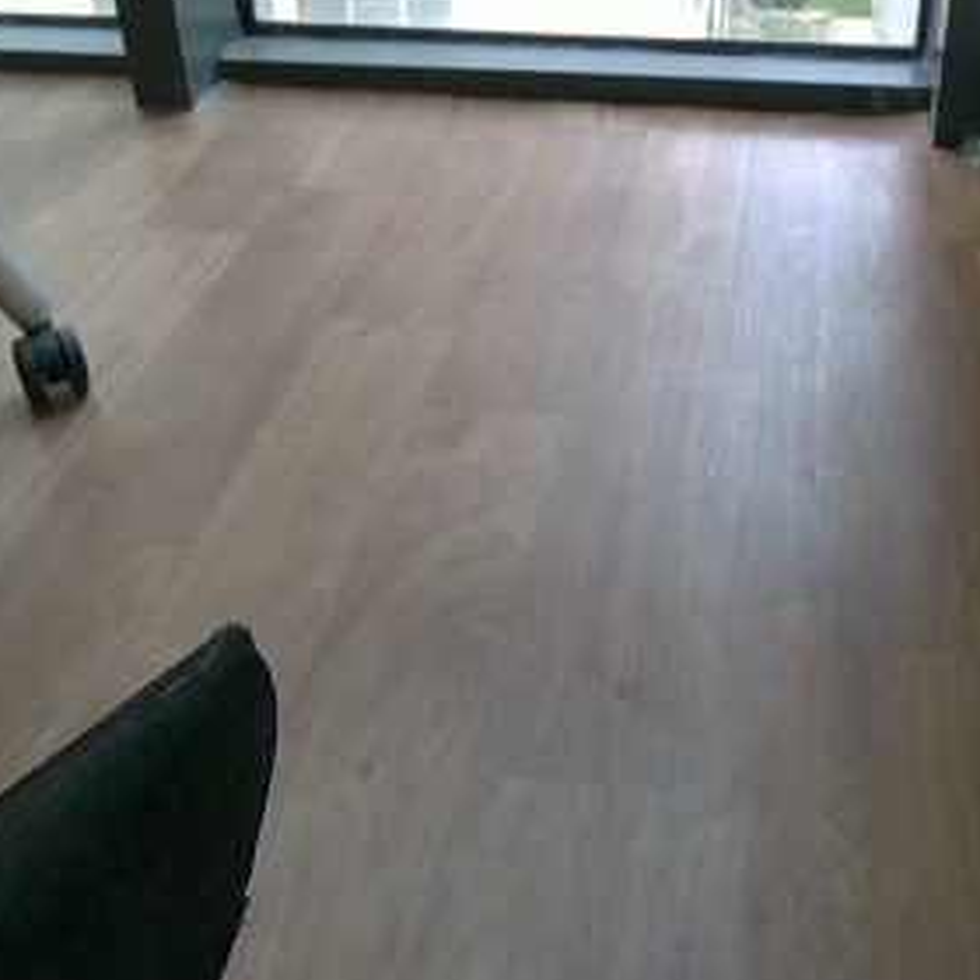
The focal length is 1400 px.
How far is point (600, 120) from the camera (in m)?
1.479
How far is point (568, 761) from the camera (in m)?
0.722
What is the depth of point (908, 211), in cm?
129.9
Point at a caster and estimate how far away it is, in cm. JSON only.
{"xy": [50, 362], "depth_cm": 99.0}
